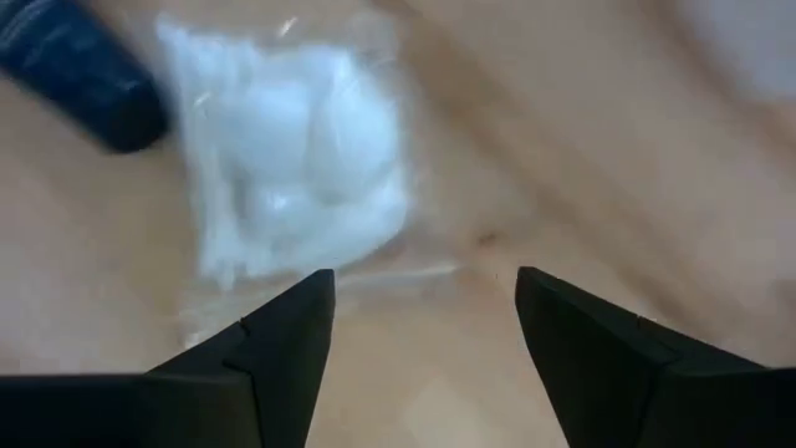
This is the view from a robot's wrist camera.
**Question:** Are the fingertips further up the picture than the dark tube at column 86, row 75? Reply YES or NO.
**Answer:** NO.

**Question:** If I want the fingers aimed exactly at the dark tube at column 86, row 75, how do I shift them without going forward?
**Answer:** Aligning the claw with the dark tube at column 86, row 75 in the gripper's frame takes 10.9 centimetres left and 5.5 centimetres up.

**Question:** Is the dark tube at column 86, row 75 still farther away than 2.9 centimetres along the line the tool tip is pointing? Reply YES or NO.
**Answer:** YES

